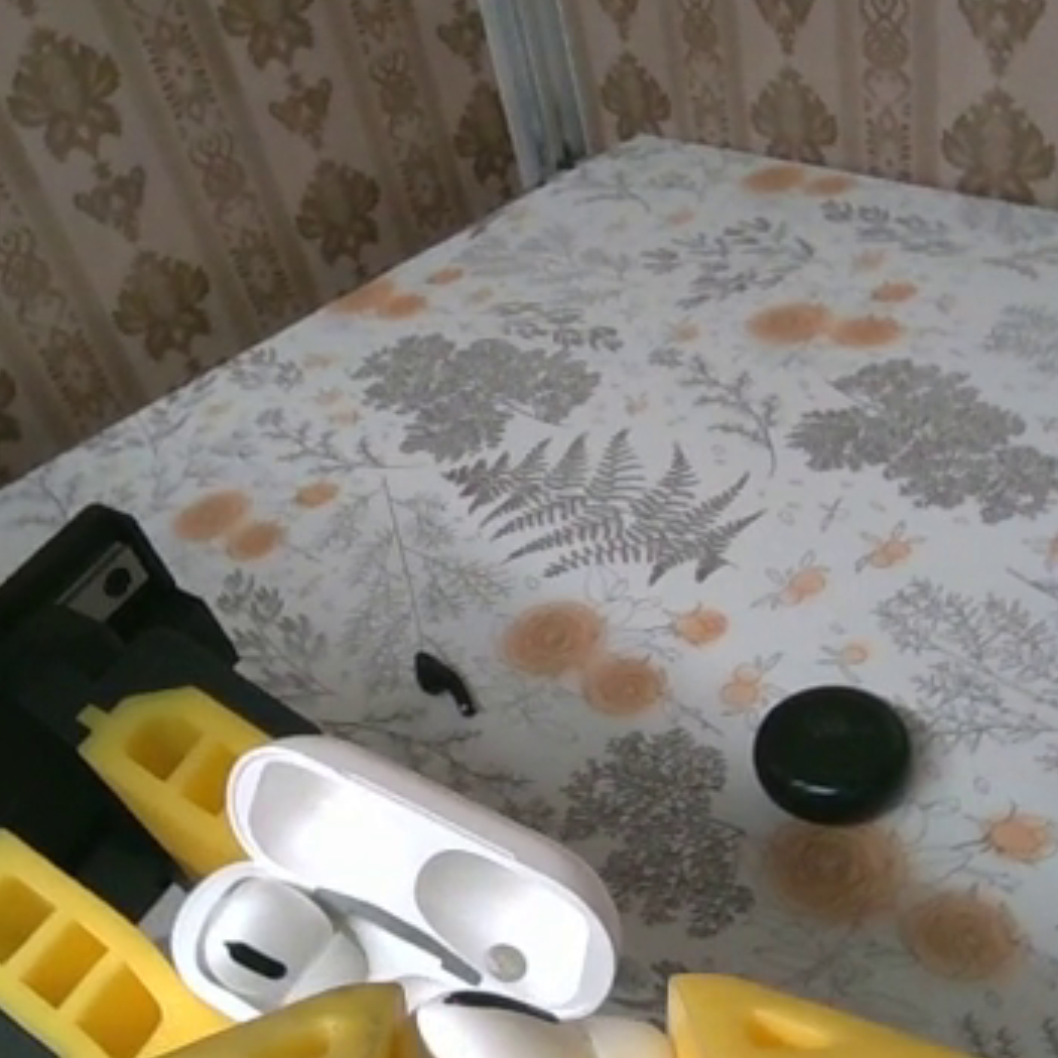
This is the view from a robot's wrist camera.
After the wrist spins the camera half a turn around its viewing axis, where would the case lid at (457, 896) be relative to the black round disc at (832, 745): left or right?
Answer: right
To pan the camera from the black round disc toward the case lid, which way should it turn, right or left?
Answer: left
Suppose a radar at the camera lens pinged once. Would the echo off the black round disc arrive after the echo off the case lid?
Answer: yes
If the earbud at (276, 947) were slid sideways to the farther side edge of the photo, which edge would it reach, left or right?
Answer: right
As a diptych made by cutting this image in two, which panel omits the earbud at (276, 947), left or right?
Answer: right
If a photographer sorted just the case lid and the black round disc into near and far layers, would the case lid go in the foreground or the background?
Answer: the foreground
